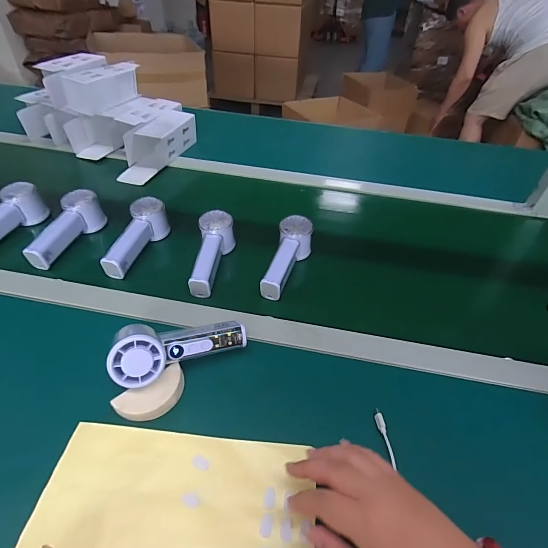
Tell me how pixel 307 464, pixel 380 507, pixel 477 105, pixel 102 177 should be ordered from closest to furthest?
1. pixel 380 507
2. pixel 307 464
3. pixel 102 177
4. pixel 477 105

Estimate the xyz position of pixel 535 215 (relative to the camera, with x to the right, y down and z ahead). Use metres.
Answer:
(0.563, -0.128, 0.721)

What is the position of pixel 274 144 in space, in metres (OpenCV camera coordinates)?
(0.003, -0.376, 0.985)

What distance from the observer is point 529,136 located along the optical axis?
5.603ft

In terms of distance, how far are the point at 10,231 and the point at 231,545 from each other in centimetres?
59.3

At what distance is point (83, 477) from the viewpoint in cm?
32.7

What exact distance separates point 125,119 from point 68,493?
2.473ft

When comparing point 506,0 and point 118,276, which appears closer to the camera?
point 118,276

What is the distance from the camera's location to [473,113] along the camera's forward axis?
78.48 inches

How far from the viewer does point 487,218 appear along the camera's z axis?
2.670 ft

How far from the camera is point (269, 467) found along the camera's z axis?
336mm

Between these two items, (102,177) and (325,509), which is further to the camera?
(102,177)

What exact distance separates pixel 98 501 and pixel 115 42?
2.245 meters

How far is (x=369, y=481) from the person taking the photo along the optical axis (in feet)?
0.849

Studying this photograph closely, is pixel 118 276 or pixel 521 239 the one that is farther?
pixel 521 239

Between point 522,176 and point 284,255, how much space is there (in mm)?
662

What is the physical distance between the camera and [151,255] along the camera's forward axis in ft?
1.982

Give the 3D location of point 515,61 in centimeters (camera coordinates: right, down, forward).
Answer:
(127.6, -112.4, 177.0)

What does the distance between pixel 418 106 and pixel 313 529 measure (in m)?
2.559

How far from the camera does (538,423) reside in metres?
0.380

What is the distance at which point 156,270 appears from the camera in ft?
2.025

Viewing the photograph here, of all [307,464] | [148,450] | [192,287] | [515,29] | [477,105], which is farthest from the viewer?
[477,105]

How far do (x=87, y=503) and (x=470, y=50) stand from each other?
253.2cm
